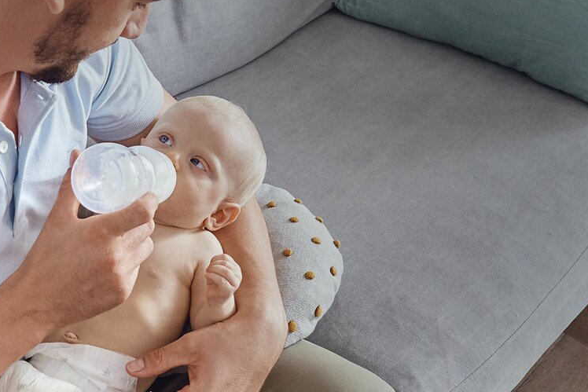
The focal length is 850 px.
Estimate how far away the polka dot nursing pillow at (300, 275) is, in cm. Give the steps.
Edges: (263, 183), (294, 344)
True span ≈ 27.0 cm
Span in the image = √((294 - 263)² + (344 - 183)²) = 164 px
Distance = focal length · true span / span in the image = 850 · 27.0 / 164 = 139.9 cm
